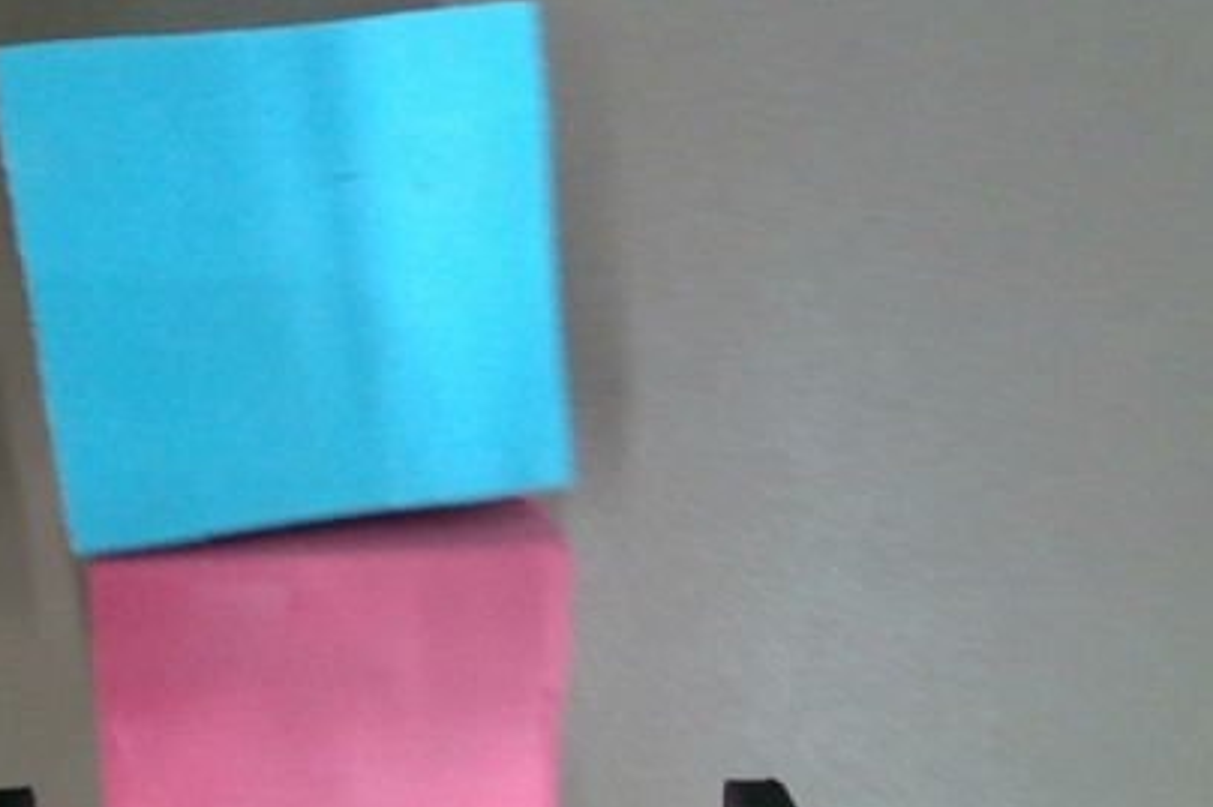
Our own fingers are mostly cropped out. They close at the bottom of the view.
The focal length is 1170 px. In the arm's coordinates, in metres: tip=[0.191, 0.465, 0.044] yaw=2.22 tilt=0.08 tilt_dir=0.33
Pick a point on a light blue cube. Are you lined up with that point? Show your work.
Light blue cube: pixel (289, 271)
Where the gripper would land: (383, 802)
Gap right in the picture ≈ -0.008 m
Gap up in the picture ≈ 0.077 m
Picture right, in the arm's axes = (cos(yaw), sin(yaw)) = (cos(2.22), sin(2.22)) = (-0.605, 0.797)
Picture up, in the arm's axes = (-sin(yaw), cos(yaw)) = (-0.797, -0.605)
Move = gap right × picture right + gap up × picture up = -0.008 × (-0.605, 0.797) + 0.077 × (-0.797, -0.605) = (-0.057, -0.053) m
Goal = tip + move = (0.191, 0.465) + (-0.057, -0.053) = (0.134, 0.412) m
Length of the move = √((-0.057)² + (-0.053)²) = 0.078 m
Lined up (within 0.02 m)? 0.078 ≥ 0.02, so no
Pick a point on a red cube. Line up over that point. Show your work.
Red cube: pixel (328, 769)
Where the gripper would land: (383, 802)
Gap right in the picture ≈ -0.006 m
Gap up in the picture ≈ 0.013 m
Picture right, in the arm's axes = (cos(yaw), sin(yaw)) = (cos(2.22), sin(2.22)) = (-0.605, 0.797)
Picture up, in the arm's axes = (-sin(yaw), cos(yaw)) = (-0.797, -0.605)
Move = gap right × picture right + gap up × picture up = -0.006 × (-0.605, 0.797) + 0.013 × (-0.797, -0.605) = (-0.007, -0.013) m
Goal = tip + move = (0.191, 0.465) + (-0.007, -0.013) = (0.184, 0.452) m
Length of the move = √((-0.007)² + (-0.013)²) = 0.015 m
Already lined up (within 0.02 m)? 0.015 < 0.02, so yes
